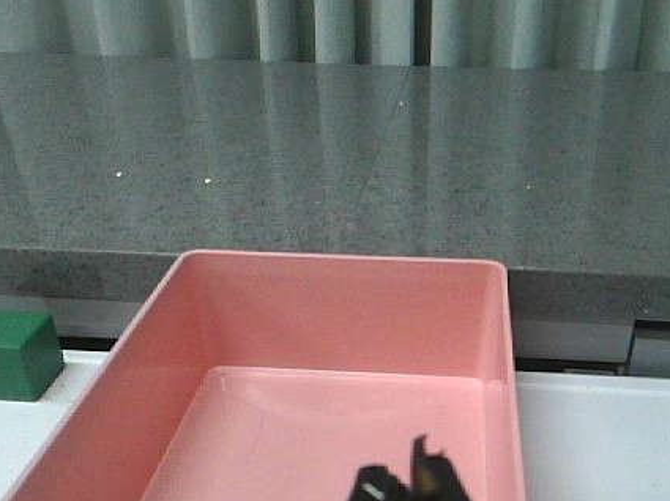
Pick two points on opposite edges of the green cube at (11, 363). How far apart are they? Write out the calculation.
Real size ≈ 6.9 cm
Edges: (11, 311), (11, 400)
Size in the image = 400 − 311 = 89 px
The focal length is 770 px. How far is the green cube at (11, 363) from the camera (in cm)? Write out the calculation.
Distance = focal length × real size ÷ size in the image = 770 × 6.9 ÷ 89 = 59.7 cm
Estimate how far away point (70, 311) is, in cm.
63.0
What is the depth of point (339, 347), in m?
0.60
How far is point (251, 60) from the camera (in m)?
1.15
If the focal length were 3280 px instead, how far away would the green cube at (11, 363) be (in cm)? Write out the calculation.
Distance = focal length × real size ÷ size in the image = 3280 × 6.9 ÷ 89 = 254.3 cm
